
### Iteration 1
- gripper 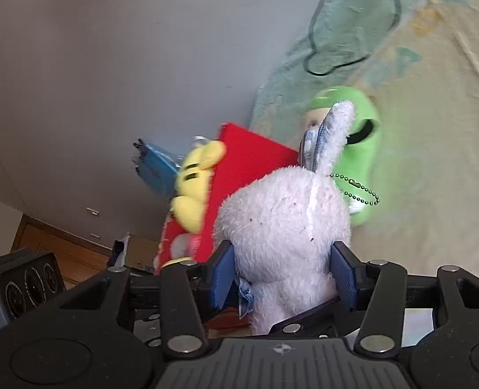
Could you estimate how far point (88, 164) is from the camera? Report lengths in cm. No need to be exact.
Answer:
139

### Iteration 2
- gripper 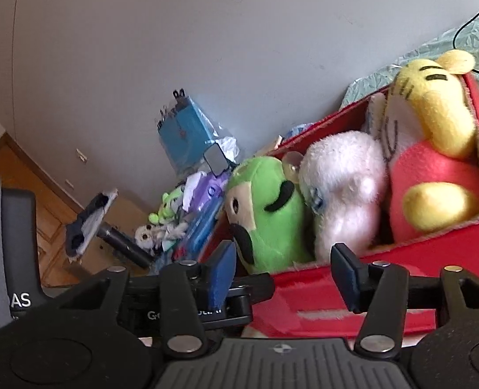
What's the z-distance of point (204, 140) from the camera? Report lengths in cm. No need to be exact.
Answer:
97
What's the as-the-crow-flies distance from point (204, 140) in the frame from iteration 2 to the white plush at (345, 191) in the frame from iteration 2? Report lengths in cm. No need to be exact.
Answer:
79
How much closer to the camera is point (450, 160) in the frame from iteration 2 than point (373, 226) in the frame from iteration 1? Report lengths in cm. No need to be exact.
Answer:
9
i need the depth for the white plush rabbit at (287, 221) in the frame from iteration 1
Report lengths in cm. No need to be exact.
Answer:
13
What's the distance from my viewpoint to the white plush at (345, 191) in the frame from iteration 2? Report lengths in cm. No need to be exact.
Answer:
21
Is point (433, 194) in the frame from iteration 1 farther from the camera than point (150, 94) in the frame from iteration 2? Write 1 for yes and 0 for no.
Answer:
0
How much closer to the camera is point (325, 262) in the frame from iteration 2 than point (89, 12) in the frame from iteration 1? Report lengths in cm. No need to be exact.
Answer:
50
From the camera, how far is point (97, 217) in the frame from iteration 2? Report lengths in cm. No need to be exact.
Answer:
119
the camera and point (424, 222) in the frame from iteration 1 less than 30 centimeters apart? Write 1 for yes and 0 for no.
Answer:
1
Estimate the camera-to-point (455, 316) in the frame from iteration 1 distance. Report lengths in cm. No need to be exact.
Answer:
6
